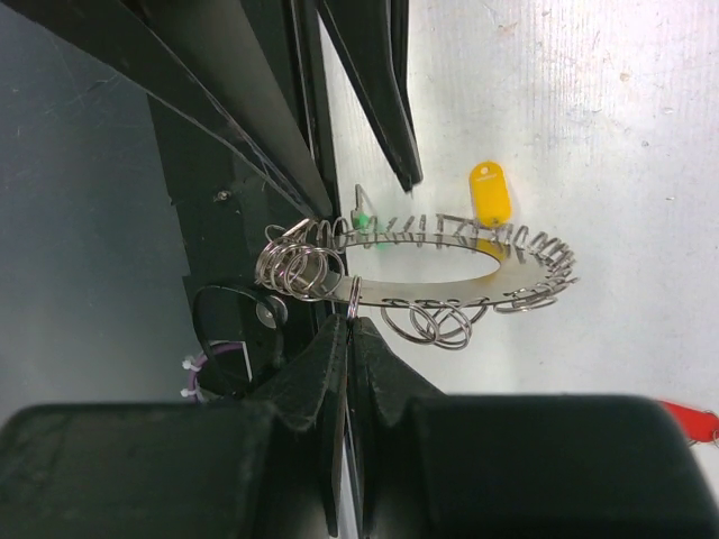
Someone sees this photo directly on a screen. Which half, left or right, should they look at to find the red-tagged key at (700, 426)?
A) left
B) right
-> B
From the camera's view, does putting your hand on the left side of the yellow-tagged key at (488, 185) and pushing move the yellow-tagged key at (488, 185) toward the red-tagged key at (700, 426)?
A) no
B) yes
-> B
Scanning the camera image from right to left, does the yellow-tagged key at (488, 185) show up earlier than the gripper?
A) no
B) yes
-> B
